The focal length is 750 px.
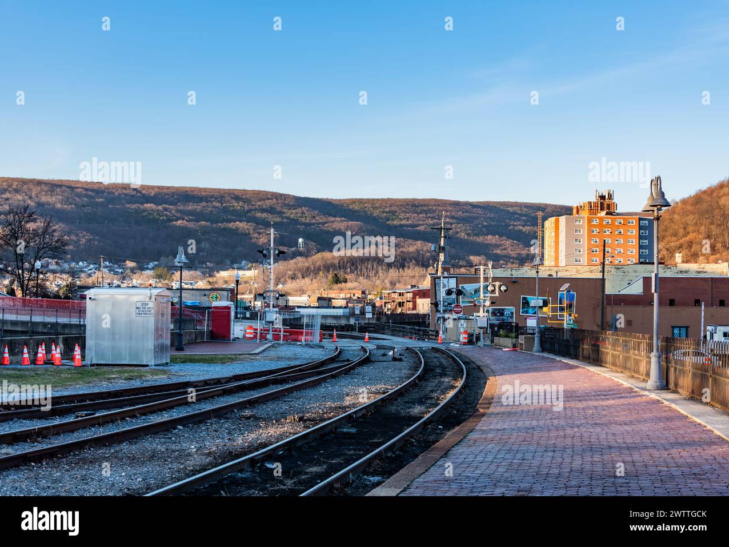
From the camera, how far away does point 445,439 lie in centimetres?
1293

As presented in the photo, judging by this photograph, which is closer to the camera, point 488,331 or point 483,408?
point 483,408

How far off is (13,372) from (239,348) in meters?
18.6

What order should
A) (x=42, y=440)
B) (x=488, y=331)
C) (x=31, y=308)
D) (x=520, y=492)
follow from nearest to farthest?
(x=520, y=492) → (x=42, y=440) → (x=31, y=308) → (x=488, y=331)

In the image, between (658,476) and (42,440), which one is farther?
(42,440)

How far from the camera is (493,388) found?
22.5 meters

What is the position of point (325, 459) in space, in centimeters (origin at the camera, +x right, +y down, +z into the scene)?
(-59, 283, 1144)

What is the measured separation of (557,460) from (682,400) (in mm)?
8311

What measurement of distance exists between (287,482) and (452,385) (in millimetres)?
14527

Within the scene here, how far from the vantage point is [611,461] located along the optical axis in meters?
10.4

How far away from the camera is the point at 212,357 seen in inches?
1315

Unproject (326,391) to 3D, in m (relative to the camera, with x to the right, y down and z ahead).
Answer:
(-1.09, 3.36, 21.53)

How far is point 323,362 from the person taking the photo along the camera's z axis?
3244cm

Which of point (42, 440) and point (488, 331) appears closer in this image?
point (42, 440)

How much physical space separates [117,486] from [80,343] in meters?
25.0

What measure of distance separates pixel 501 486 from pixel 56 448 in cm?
654

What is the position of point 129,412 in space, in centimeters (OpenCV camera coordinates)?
(-476, 282, 1525)

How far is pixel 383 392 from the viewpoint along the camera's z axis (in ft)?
70.0

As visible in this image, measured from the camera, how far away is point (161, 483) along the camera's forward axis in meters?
9.44

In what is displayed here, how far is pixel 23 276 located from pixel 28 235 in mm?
5335

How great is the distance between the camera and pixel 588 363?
3162cm

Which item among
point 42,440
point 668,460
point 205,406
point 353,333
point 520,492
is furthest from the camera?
point 353,333

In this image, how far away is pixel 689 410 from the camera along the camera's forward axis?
51.6ft
